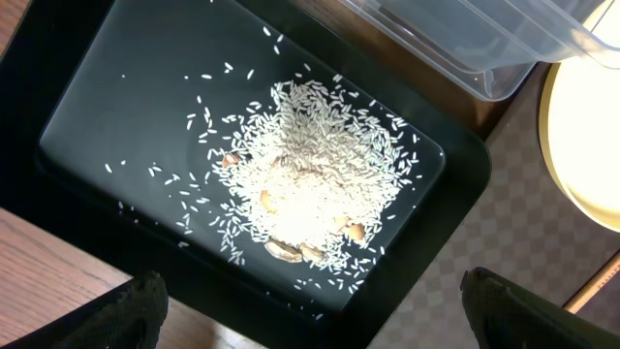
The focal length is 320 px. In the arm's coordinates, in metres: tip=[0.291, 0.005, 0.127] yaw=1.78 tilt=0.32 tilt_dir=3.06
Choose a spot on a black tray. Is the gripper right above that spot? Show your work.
Black tray: pixel (149, 49)
Going straight down, the gripper lands at: (294, 194)
Error right in the picture ≈ -0.094 m
Error up in the picture ≈ 0.096 m
Picture right, in the arm's axes = (cos(yaw), sin(yaw)) = (cos(1.78), sin(1.78)) = (-0.208, 0.978)
Picture up, in the arm's axes = (-sin(yaw), cos(yaw)) = (-0.978, -0.208)
Move = error right × picture right + error up × picture up = -0.094 × (-0.208, 0.978) + 0.096 × (-0.978, -0.208) = (-0.074, -0.112) m
Goal = tip + move = (0.291, 0.005) + (-0.074, -0.112) = (0.217, -0.107) m
Length of the move = √((-0.074)² + (-0.112)²) = 0.134 m
Lined up (within 0.02 m)? 0.134 ≥ 0.02, so no
